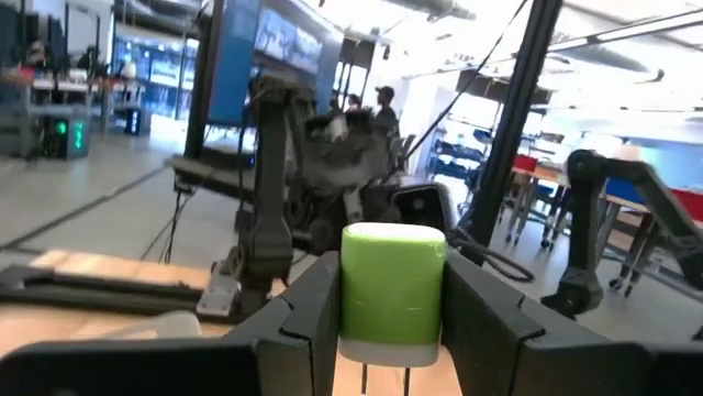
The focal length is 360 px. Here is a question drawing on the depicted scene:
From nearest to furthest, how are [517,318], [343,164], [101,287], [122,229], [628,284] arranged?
[517,318], [343,164], [101,287], [122,229], [628,284]

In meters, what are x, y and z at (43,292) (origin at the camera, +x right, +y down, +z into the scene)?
(-0.465, 0.135, 0.526)

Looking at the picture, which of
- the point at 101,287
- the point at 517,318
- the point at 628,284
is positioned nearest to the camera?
the point at 517,318

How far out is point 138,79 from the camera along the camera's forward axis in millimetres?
5014

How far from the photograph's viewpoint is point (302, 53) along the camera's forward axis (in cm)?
117.5

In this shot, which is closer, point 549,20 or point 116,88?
point 549,20

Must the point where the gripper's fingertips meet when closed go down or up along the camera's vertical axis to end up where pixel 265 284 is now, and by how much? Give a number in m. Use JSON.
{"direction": "down", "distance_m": 0.119}

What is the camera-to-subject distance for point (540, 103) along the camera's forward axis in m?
5.145

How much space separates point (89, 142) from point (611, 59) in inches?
264.32

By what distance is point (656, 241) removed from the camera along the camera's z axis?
11.918 ft

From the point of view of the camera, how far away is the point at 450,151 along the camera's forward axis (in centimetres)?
499.2

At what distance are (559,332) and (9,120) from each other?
4969 mm

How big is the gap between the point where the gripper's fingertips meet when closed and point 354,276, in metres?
0.021

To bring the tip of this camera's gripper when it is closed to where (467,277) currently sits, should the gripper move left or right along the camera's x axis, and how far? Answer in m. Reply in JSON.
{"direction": "right", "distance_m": 0.017}

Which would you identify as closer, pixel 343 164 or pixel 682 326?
pixel 343 164

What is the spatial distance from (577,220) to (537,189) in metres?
4.700

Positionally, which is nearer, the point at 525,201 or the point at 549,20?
the point at 549,20

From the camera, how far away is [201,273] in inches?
27.51

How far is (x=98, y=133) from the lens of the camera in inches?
199.92

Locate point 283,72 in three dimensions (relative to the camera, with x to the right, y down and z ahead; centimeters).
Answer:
(-21.9, -40.0, 109.9)

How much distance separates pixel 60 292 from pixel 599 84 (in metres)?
5.886

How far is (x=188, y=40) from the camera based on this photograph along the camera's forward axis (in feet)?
16.505

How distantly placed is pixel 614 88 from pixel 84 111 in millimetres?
6704

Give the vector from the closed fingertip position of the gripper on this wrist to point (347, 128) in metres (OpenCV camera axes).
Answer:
(-0.016, -0.077, 0.171)

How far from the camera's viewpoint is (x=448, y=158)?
16.135 feet

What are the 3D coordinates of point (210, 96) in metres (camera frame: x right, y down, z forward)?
(-0.351, -0.256, 0.863)

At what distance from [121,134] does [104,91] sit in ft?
2.054
